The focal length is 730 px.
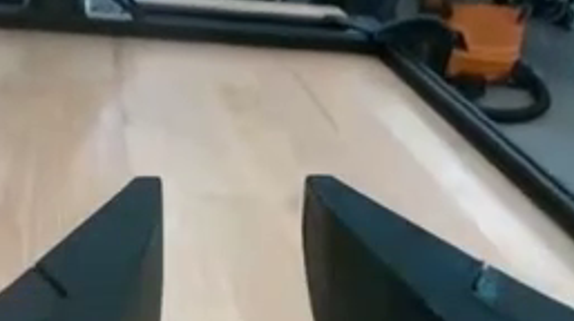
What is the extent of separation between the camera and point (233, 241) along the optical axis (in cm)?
44.7

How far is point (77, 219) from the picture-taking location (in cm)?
43.0

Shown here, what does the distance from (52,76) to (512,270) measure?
390 mm

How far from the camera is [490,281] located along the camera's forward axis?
0.078 metres

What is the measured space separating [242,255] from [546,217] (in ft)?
0.793

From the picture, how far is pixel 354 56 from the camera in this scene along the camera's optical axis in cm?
81.3

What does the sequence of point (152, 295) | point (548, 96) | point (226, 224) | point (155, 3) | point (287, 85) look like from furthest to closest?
point (548, 96) > point (155, 3) > point (287, 85) > point (226, 224) > point (152, 295)

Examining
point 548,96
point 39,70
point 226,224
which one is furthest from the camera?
point 548,96

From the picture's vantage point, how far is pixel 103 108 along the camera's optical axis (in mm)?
576

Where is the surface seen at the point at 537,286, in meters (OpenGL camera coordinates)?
(0.146, -0.074, -0.475)

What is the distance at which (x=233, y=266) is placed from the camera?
424 mm

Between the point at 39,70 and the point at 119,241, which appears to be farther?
the point at 39,70

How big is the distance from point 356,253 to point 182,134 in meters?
0.482

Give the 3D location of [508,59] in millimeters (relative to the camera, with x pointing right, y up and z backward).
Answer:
(953, 458, -3364)

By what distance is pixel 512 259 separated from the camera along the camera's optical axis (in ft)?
1.625

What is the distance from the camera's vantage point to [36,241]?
40.3cm

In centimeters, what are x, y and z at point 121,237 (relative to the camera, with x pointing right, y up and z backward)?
(-1.9, -0.9, -8.1)

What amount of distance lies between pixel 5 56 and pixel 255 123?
242 mm

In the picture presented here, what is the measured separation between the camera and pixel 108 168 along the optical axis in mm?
491

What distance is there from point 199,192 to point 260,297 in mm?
108

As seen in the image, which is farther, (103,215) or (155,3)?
(155,3)

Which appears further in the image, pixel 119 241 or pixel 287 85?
pixel 287 85

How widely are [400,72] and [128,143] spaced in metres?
0.349
